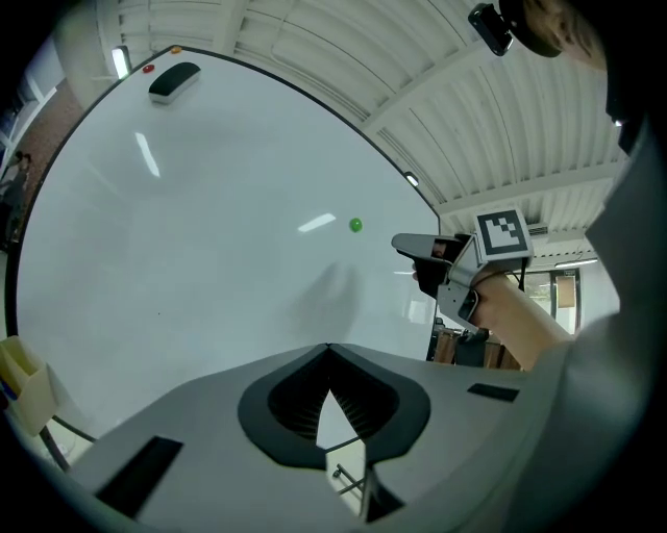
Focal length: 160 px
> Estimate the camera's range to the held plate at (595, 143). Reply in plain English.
I can't spot any held plate.
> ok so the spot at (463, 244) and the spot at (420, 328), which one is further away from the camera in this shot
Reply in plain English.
Farther: the spot at (420, 328)
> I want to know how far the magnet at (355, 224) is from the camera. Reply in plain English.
Estimated at 34.5 cm.
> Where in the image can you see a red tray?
The camera can't see the red tray from here.
